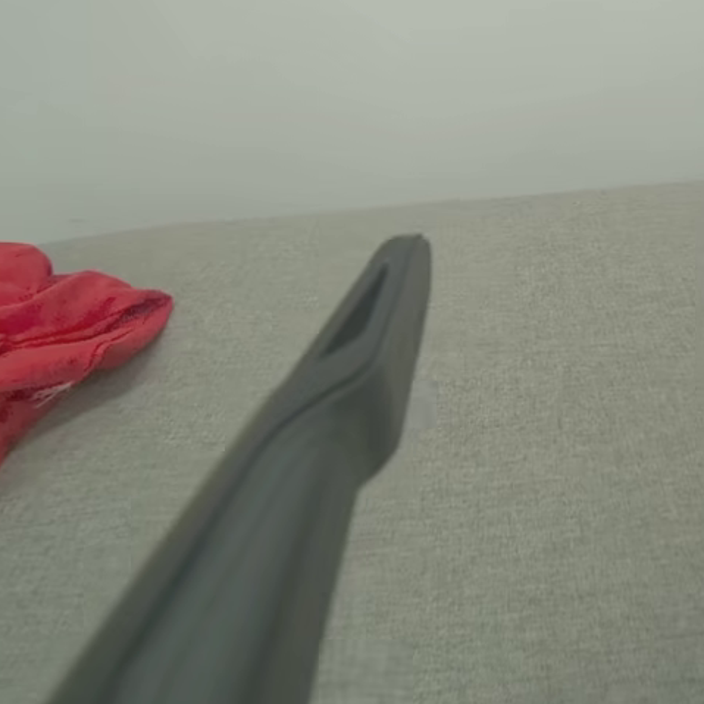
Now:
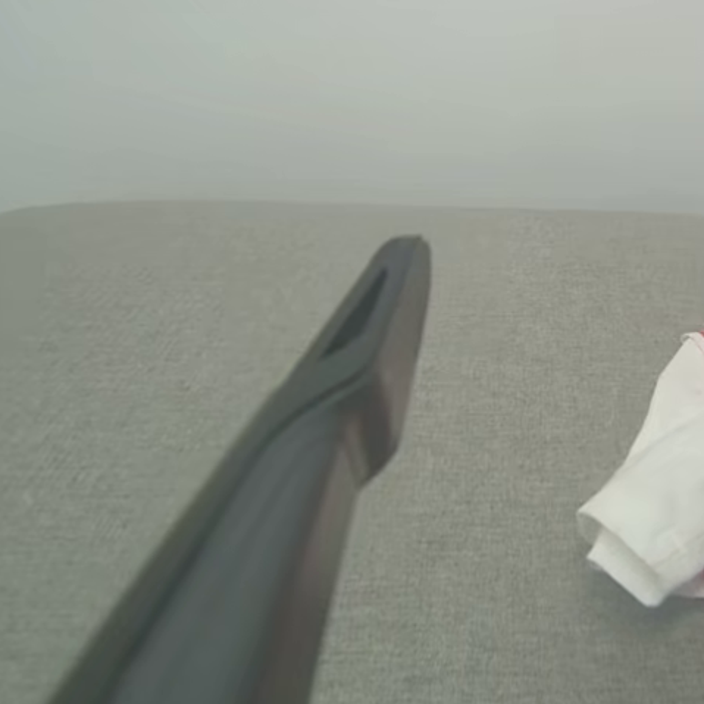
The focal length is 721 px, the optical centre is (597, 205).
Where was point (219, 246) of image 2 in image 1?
[171, 266]
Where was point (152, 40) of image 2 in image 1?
[105, 74]
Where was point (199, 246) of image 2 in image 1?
[150, 269]
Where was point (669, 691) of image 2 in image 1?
[607, 671]
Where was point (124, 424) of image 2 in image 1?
[59, 449]
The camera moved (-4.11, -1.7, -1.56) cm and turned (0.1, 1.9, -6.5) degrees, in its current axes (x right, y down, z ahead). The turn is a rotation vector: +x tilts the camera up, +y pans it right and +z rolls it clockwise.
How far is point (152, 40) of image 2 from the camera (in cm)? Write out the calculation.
Same point in image 1: (105, 74)
Lens distortion: too large to triangulate
Estimated depth ≈ 57.6 cm
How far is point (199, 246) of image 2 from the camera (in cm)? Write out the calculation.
Same point in image 1: (150, 269)
Lens distortion: small
Corrected for the turn = (150, 269) rotated by (-0.1, -1.9, 6.5) degrees = (112, 218)
Disparity in x = 112 − 199 = -87 px
Pixels from centre = 112 − 597 = -485 px
Depth = (focal length × move right − pixels from centre × move ahead) / disparity = (721 × (-4.11) − (-485) × (-1.56)) / (-87) = (-2963.31 − 756.6) / (-87) = -3719.91 / (-87) = 42.8 cm
